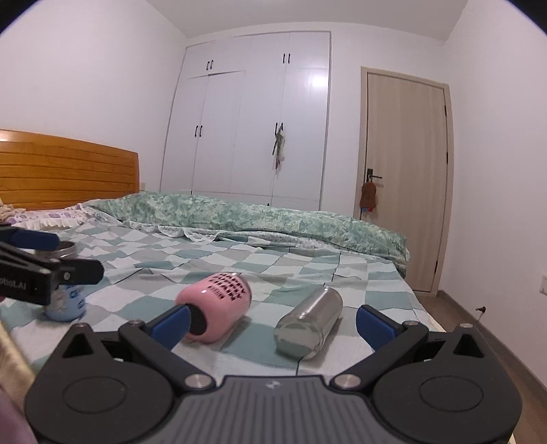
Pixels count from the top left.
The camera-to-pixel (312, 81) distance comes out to 2.1 m.
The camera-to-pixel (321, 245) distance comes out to 1.0 m.
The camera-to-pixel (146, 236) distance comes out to 1.0 m.
